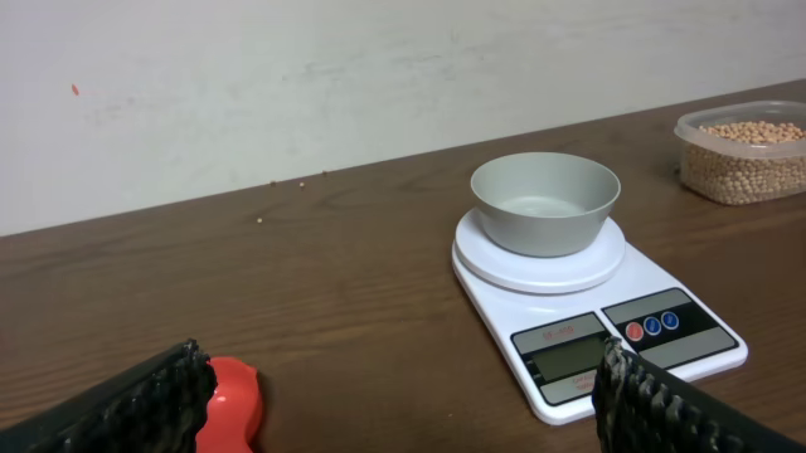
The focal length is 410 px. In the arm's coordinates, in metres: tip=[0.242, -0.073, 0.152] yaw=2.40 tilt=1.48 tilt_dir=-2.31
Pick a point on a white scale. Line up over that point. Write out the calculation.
White scale: at (556, 302)
Going straight down, the gripper lands: below the image
Offset right in the image ≈ 0.099 m
Offset up in the image ≈ 0.168 m
Image right, in the arm's axes = (cos(yaw), sin(yaw)) = (cos(2.40), sin(2.40)) = (-0.737, 0.675)
Image up, in the arm's axes = (-sin(yaw), cos(yaw)) = (-0.675, -0.737)
Move = offset right * image right + offset up * image up = 0.099 * (-0.737, 0.675) + 0.168 * (-0.675, -0.737) = (-0.186, -0.057) m
New position = tip + move = (0.242, -0.073) + (-0.186, -0.057) = (0.056, -0.130) m
Length of the move = sqrt((-0.186)^2 + (-0.057)^2) = 0.195 m
Lined up before moving (within 0.02 m)? 0.195 >= 0.02, so no
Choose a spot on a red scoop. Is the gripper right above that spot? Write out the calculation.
Red scoop: at (224, 436)
Going straight down, the gripper lands: below the image
Offset right in the image ≈ -0.121 m
Offset up in the image ≈ 0.078 m
Image right, in the arm's axes = (cos(yaw), sin(yaw)) = (cos(2.40), sin(2.40)) = (-0.737, 0.675)
Image up, in the arm's axes = (-sin(yaw), cos(yaw)) = (-0.675, -0.737)
Move = offset right * image right + offset up * image up = -0.121 * (-0.737, 0.675) + 0.078 * (-0.675, -0.737) = (0.037, -0.139) m
New position = tip + move = (0.242, -0.073) + (0.037, -0.139) = (0.279, -0.212) m
Length of the move = sqrt(0.037^2 + (-0.139)^2) = 0.144 m
Lined up (within 0.02 m)? 0.144 >= 0.02, so no
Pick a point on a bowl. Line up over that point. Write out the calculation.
Bowl: at (547, 193)
Going straight down, the gripper lands: below the image
Offset right in the image ≈ 0.125 m
Offset up in the image ≈ 0.290 m
Image right, in the arm's axes = (cos(yaw), sin(yaw)) = (cos(2.40), sin(2.40)) = (-0.737, 0.675)
Image up, in the arm's axes = (-sin(yaw), cos(yaw)) = (-0.675, -0.737)
Move = offset right * image right + offset up * image up = 0.125 * (-0.737, 0.675) + 0.290 * (-0.675, -0.737) = (-0.288, -0.129) m
New position = tip + move = (0.242, -0.073) + (-0.288, -0.129) = (-0.046, -0.202) m
Length of the move = sqrt((-0.288)^2 + (-0.129)^2) = 0.316 m
Lined up before moving (within 0.02 m)? 0.316 >= 0.02, so no
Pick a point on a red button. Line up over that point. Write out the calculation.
Red button: at (634, 331)
Going straight down, the gripper lands: below the image
Offset right in the image ≈ 0.144 m
Offset up in the image ≈ 0.139 m
Image right, in the arm's axes = (cos(yaw), sin(yaw)) = (cos(2.40), sin(2.40)) = (-0.737, 0.675)
Image up, in the arm's axes = (-sin(yaw), cos(yaw)) = (-0.675, -0.737)
Move = offset right * image right + offset up * image up = 0.144 * (-0.737, 0.675) + 0.139 * (-0.675, -0.737) = (-0.200, -0.005) m
New position = tip + move = (0.242, -0.073) + (-0.200, -0.005) = (0.042, -0.078) m
Length of the move = sqrt((-0.200)^2 + (-0.005)^2) = 0.200 m
Lined up before moving (within 0.02 m)? 0.200 >= 0.02, so no
